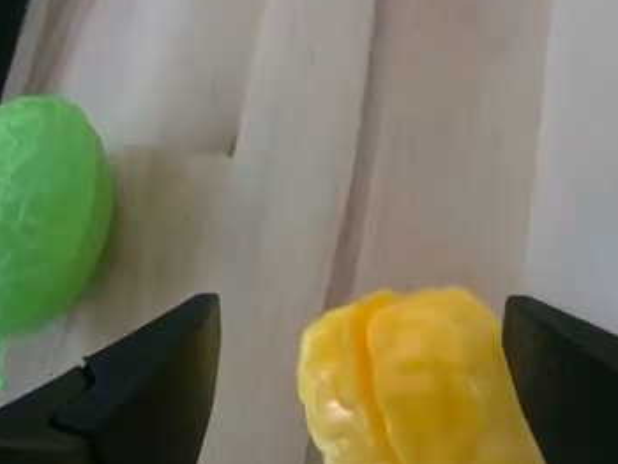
If the image were flipped left-to-right, on which side of the green melon would the yellow ridged fruit at 422,408 be, right or left?
Options: left | right
left

Placing cropped thumbnails of the green melon and the yellow ridged fruit at 422,408 side by side in their original left-to-right order, which would be at the left end, the green melon or the yellow ridged fruit at 422,408?
Options: the yellow ridged fruit | the green melon
the green melon

In a y-up frame laid over the photo, is the y component of the offset vector from the yellow ridged fruit at 422,408 toward the green melon negative or positive?
Options: positive | negative
positive

Suppose the image is a map with north at the top. Is the yellow ridged fruit at 422,408 north of the green melon?
Options: no | yes
no

